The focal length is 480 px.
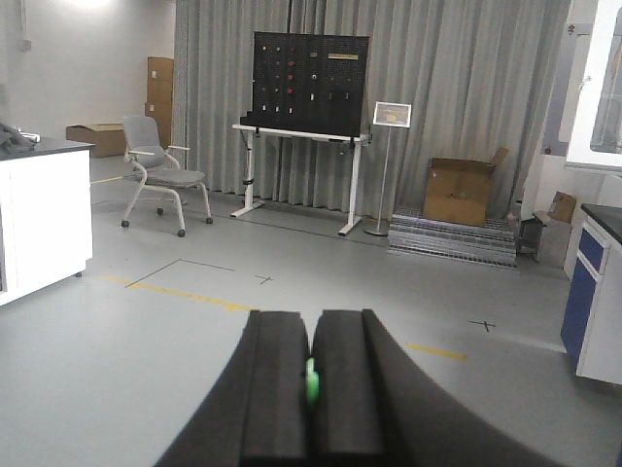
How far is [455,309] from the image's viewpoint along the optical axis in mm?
2772

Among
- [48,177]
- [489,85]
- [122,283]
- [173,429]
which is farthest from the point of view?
[489,85]

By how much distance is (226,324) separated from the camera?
2.379m

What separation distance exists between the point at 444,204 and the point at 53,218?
279.4 centimetres

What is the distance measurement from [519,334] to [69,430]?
2.126m

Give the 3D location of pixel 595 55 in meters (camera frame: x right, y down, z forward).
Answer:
(1.263, -0.721, 2.149)

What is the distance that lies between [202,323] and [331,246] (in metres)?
1.568

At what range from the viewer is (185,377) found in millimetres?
1923

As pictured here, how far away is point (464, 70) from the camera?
418.4cm

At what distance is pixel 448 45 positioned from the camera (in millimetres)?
4166

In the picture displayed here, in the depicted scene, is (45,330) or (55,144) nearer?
(45,330)

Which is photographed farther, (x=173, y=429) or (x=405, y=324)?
(x=405, y=324)

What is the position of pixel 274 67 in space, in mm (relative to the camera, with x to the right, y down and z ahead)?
(-298, -1247, 3983)

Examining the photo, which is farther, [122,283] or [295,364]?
[122,283]

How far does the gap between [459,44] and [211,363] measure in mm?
3417

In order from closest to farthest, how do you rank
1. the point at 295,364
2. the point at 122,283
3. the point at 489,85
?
the point at 295,364, the point at 122,283, the point at 489,85

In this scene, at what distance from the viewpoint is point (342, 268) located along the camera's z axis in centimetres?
328.8

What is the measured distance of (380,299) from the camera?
9.301 ft

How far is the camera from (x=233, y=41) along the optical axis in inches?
187.40

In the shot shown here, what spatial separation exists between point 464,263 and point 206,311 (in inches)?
80.12

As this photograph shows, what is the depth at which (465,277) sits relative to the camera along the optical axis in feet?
10.895

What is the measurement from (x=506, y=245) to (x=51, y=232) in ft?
10.147

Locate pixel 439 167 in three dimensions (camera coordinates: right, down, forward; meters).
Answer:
(1.035, -0.404, 3.857)
